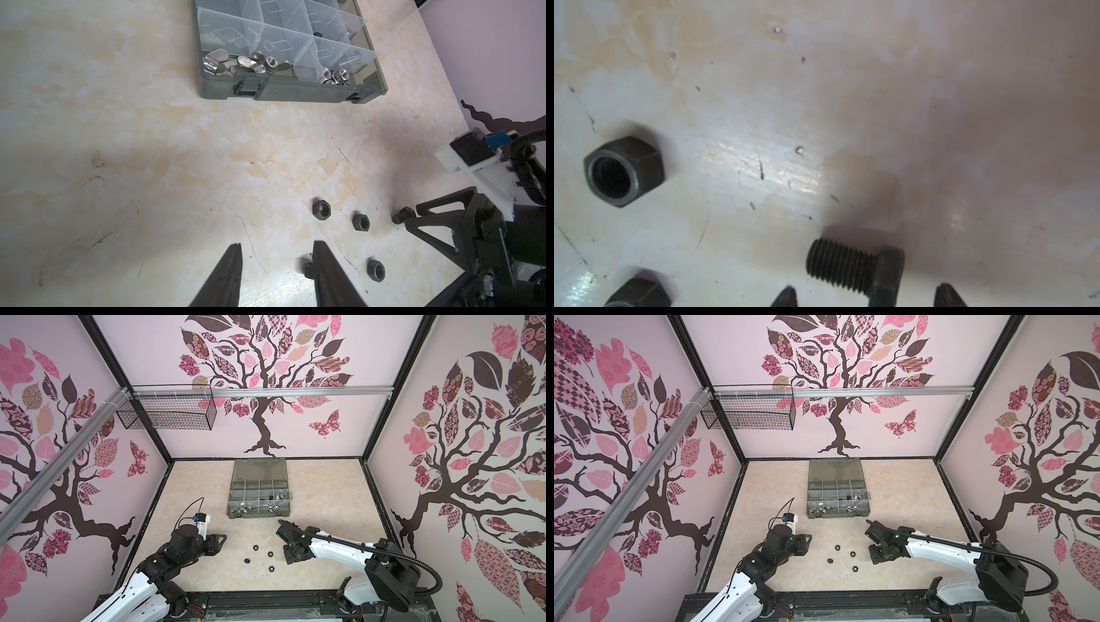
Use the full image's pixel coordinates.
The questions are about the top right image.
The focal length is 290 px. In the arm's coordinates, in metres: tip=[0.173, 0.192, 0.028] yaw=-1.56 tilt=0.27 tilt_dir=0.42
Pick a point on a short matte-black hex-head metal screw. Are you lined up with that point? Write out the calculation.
Short matte-black hex-head metal screw: pixel (849, 268)
Going straight down, the gripper lands at: (864, 301)
Error right in the image ~ -0.006 m
Error up in the image ~ 0.008 m
Image right, in the arm's axes = (cos(yaw), sin(yaw)) = (cos(-1.56), sin(-1.56)) = (0.011, -1.000)
Image up, in the arm's axes = (-sin(yaw), cos(yaw)) = (1.000, 0.011)
Move = error right * image right + error up * image up = -0.006 * (0.011, -1.000) + 0.008 * (1.000, 0.011) = (0.008, 0.006) m
Goal = tip + move = (0.173, 0.192) + (0.008, 0.006) = (0.181, 0.198) m
Length of the move = sqrt(0.008**2 + 0.006**2) = 0.010 m
Lined up (within 0.02 m)? 0.010 < 0.02, so yes
